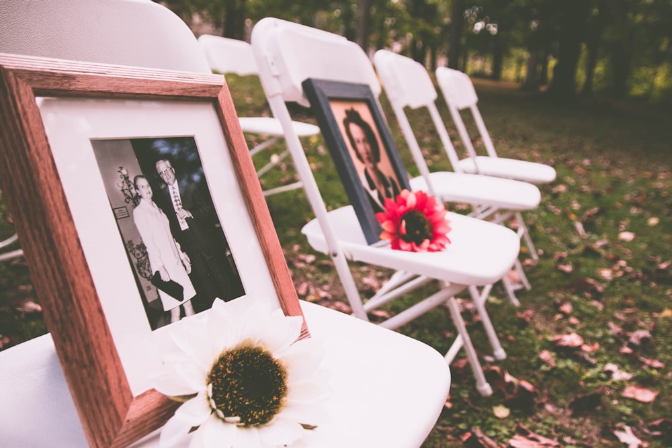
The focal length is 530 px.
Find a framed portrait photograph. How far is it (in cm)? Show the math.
Pixel: (358, 147)
Edge pixels: (332, 81), (378, 240)
Apparent span = sqrt((378 - 332)^2 + (240 - 81)^2) = 166 px
Actual span ≈ 29.0 cm
Distance from the camera = focal length * actual span / apparent span = 530 * 29.0 / 166 = 92.6 cm
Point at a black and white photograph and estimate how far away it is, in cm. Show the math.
Pixel: (168, 225)
Edge pixels: (134, 139), (200, 311)
Apparent span = sqrt((200 - 134)^2 + (311 - 139)^2) = 184 px
Actual span ≈ 17.1 cm
Distance from the camera = focal length * actual span / apparent span = 530 * 17.1 / 184 = 49.3 cm
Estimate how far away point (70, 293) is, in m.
0.409
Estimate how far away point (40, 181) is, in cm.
41.2
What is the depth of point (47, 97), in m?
0.439
